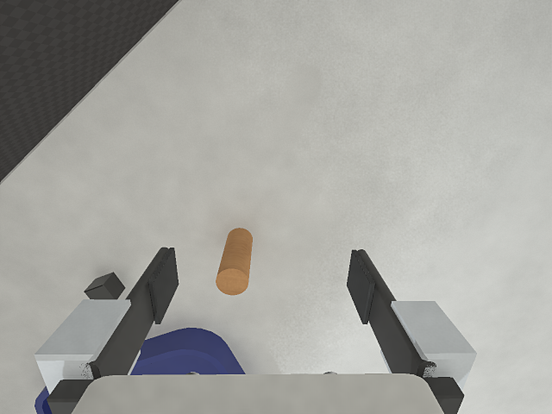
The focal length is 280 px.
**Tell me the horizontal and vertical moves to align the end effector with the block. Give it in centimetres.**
That's 14.0cm left and 8.1cm down.

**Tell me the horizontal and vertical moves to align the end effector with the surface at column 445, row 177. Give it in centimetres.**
That's 15.0cm right and 1.1cm up.

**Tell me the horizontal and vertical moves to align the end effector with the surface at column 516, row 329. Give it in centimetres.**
That's 27.0cm right and 16.2cm down.

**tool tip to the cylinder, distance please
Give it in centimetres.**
The gap is 7.0cm.

